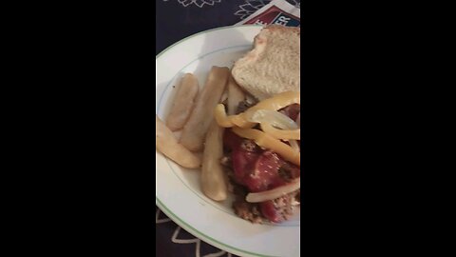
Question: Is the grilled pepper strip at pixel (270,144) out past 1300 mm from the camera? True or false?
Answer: false

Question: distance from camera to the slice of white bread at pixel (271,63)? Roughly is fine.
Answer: 748 mm

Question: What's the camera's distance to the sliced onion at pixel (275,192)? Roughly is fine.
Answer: 598 mm

